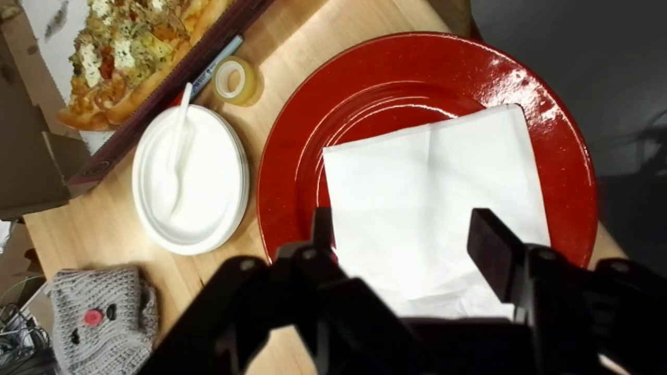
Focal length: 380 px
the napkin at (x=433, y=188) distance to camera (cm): 30
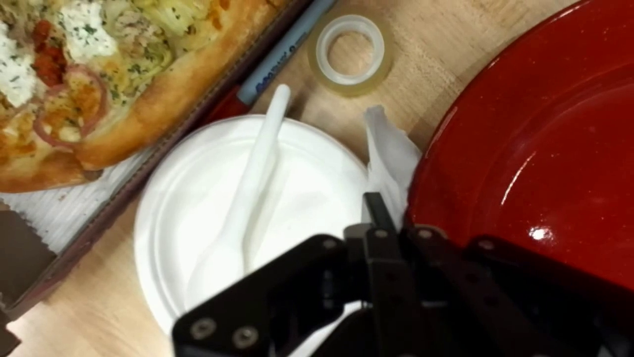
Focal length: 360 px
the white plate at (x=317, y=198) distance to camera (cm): 21
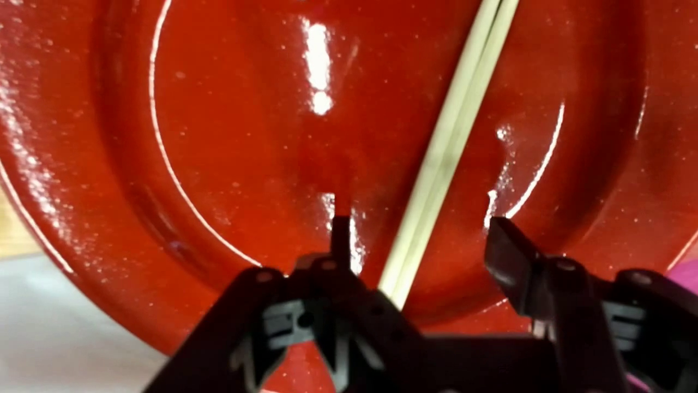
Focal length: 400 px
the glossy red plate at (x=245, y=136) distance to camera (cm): 15
